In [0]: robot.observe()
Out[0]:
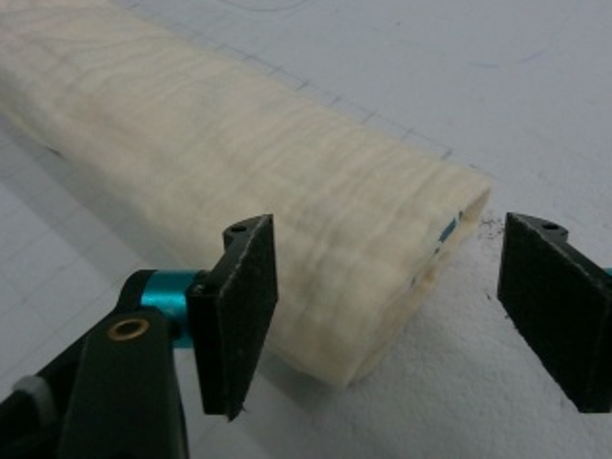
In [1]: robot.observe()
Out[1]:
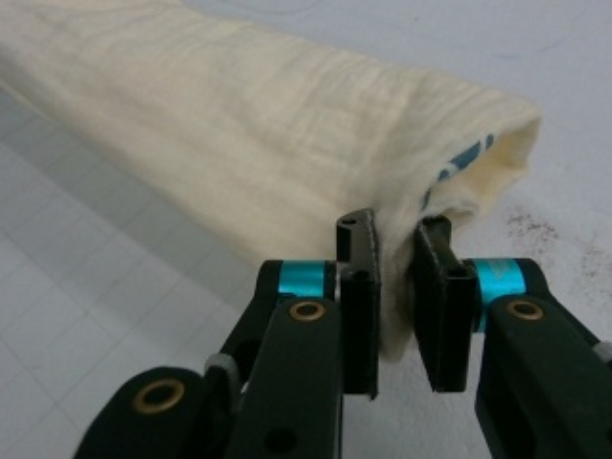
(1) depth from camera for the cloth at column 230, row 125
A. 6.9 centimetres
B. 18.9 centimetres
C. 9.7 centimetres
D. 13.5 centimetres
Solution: D. 13.5 centimetres
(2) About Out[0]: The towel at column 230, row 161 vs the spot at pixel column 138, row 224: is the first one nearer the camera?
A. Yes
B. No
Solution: A. Yes
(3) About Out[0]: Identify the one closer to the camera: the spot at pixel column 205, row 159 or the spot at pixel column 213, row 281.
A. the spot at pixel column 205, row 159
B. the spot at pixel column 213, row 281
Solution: B. the spot at pixel column 213, row 281
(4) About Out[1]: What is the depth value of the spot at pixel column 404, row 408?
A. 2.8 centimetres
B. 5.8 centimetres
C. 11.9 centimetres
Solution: C. 11.9 centimetres
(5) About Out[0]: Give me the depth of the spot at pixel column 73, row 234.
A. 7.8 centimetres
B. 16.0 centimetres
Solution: B. 16.0 centimetres
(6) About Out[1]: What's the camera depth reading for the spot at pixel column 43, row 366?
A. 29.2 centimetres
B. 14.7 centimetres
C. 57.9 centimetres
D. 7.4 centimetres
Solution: B. 14.7 centimetres
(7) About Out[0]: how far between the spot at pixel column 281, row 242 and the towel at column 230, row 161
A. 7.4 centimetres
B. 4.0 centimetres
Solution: B. 4.0 centimetres
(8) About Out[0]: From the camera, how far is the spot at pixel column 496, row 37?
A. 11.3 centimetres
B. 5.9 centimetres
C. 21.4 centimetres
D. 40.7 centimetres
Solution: C. 21.4 centimetres
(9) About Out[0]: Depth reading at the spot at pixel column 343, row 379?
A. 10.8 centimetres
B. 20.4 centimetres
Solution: A. 10.8 centimetres
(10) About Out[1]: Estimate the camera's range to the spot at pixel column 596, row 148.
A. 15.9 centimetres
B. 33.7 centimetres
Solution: A. 15.9 centimetres
